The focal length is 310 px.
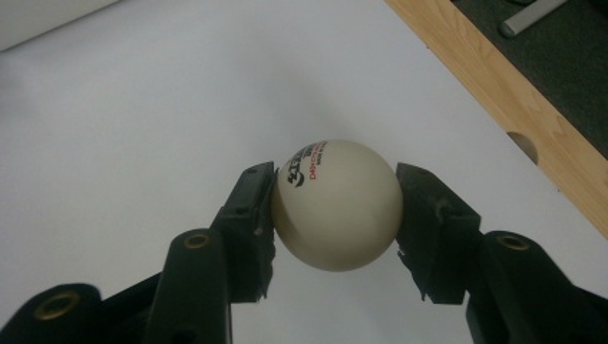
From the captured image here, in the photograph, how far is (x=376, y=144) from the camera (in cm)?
30.4

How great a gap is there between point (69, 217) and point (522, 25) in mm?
1477

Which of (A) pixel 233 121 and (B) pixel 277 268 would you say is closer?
(B) pixel 277 268

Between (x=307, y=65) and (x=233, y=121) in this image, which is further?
(x=307, y=65)

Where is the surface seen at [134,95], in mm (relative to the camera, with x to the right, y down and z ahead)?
(-155, -70, 285)

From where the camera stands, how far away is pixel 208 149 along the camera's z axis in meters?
0.280

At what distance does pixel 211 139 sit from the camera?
283 mm

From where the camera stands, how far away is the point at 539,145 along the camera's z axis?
0.350m

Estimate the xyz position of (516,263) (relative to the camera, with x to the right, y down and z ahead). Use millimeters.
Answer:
(42, 18, 61)

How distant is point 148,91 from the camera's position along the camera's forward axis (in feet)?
0.944

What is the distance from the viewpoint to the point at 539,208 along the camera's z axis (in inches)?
12.14

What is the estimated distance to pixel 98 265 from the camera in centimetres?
24.3

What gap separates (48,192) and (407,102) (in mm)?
336

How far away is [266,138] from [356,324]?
0.179m

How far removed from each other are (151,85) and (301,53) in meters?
0.149

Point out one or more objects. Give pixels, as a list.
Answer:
- white ball (334, 205)

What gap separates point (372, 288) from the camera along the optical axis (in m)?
0.266
